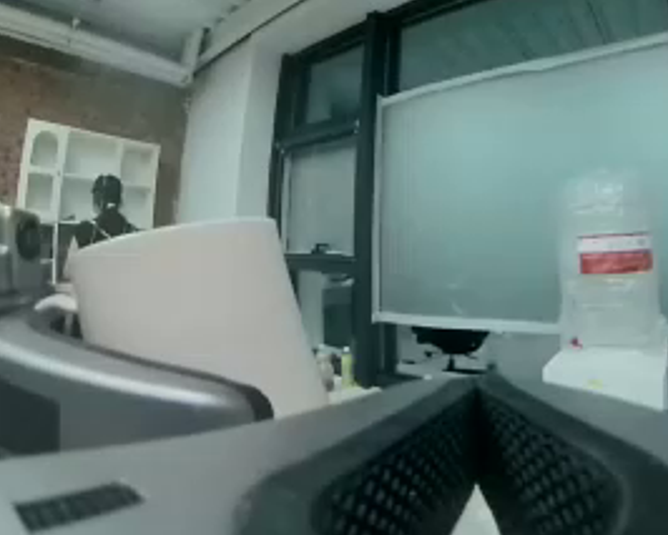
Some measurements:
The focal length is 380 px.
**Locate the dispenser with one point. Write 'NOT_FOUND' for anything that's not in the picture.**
(611, 350)

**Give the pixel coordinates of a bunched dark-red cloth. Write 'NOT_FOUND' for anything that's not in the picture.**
NOT_FOUND

